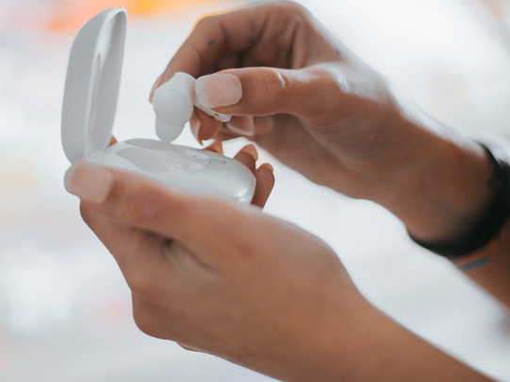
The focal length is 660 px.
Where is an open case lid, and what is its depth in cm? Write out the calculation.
Location: (93, 85)
Opposite edges: (76, 161), (108, 9)
Size in pixels = √((108 - 76)² + (161 - 9)²) = 155 px
Real size ≈ 5.3 cm
Depth = focal length × real size / size in pixels = 660 × 5.3 / 155 = 22.6 cm
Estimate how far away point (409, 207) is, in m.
0.303
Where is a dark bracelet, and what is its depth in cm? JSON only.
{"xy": [489, 216], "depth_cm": 29.4}
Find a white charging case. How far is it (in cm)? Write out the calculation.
Location: (132, 152)
Opposite edges: (68, 60), (248, 201)
Size in pixels = √((248 - 68)² + (201 - 60)²) = 229 px
Real size ≈ 8.1 cm
Depth = focal length × real size / size in pixels = 660 × 8.1 / 229 = 23.3 cm
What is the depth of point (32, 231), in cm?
35.0
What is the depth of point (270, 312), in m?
0.196
